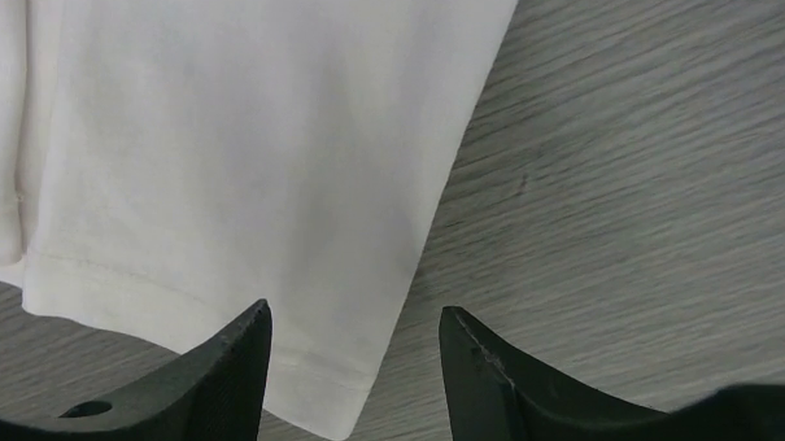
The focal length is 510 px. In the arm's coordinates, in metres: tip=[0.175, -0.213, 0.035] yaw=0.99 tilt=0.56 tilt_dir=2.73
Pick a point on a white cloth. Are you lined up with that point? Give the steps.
White cloth: at (218, 123)
Where the gripper would land: (367, 287)
Gap right in the picture ≈ -0.045 m
Gap up in the picture ≈ 0.053 m
Picture right, in the arm's axes = (cos(yaw), sin(yaw)) = (cos(0.99), sin(0.99)) = (0.549, 0.836)
Picture up, in the arm's axes = (-sin(yaw), cos(yaw)) = (-0.836, 0.549)
Move = gap right * picture right + gap up * picture up = -0.045 * (0.549, 0.836) + 0.053 * (-0.836, 0.549) = (-0.069, -0.009) m
Goal = tip + move = (0.175, -0.213) + (-0.069, -0.009) = (0.106, -0.222) m
Distance to move = sqrt((-0.069)^2 + (-0.009)^2) = 0.070 m
Lined up (within 0.02 m)? 0.070 >= 0.02, so no
